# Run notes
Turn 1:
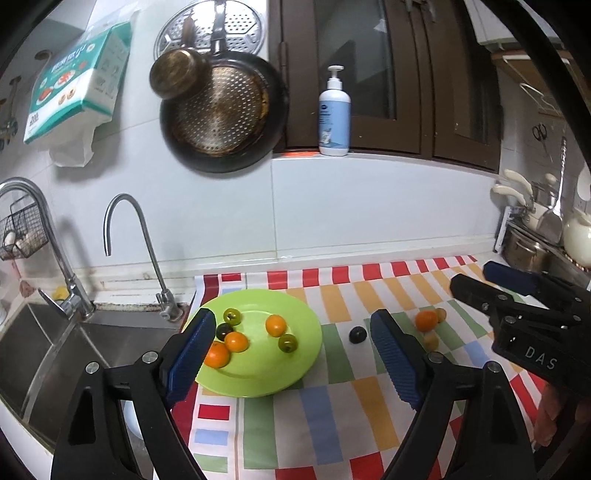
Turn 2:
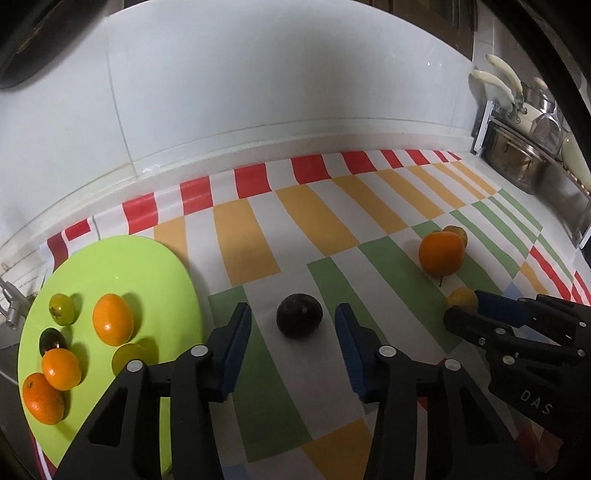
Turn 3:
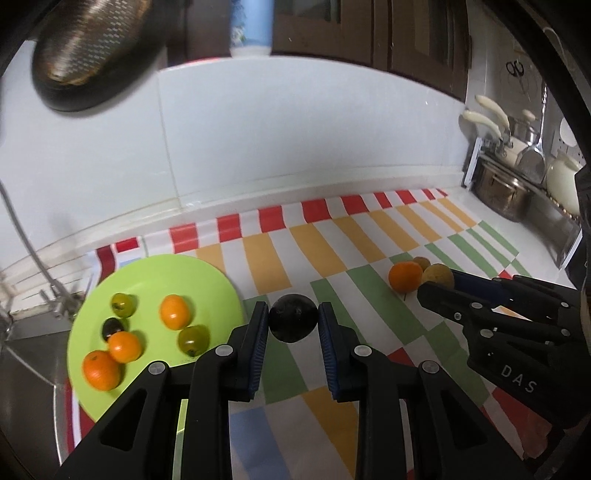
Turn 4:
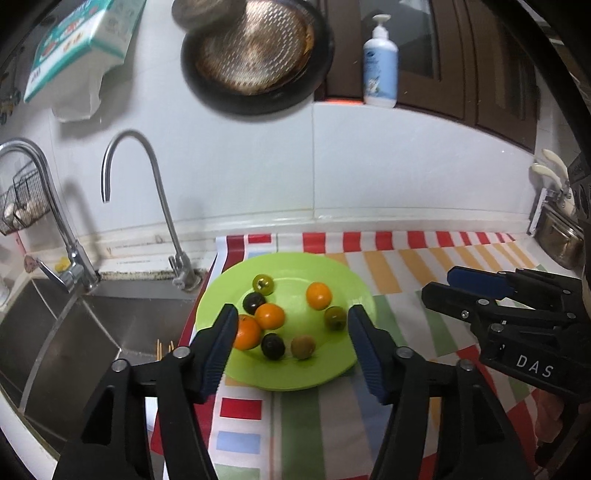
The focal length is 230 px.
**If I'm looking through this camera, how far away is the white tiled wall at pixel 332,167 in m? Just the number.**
0.356

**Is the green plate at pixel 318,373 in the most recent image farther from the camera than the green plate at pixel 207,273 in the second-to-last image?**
No

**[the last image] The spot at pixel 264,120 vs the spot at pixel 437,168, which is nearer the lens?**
spot at pixel 264,120

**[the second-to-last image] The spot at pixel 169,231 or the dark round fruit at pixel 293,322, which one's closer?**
dark round fruit at pixel 293,322

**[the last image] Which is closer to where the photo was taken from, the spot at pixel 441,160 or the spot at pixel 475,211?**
spot at pixel 441,160

